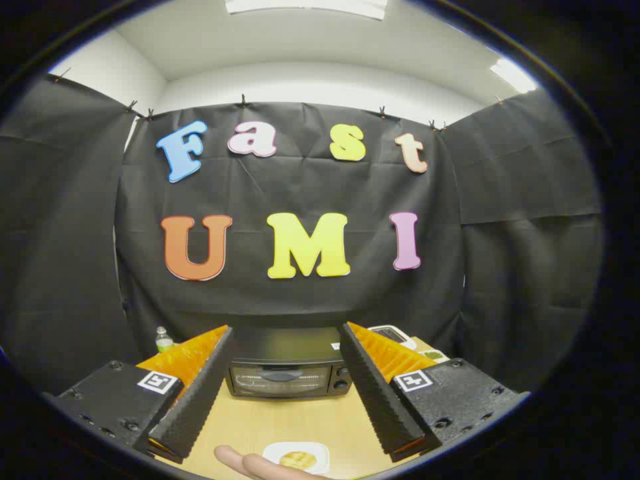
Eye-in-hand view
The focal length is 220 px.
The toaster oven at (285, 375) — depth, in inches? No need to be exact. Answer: 16
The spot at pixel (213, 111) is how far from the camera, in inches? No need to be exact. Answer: 35
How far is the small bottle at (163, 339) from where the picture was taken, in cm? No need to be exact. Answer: 47
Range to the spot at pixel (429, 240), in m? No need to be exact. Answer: 1.04
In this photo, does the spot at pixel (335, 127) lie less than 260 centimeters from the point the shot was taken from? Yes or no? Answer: Yes.
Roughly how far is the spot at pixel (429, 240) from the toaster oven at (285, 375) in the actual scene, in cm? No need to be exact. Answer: 96
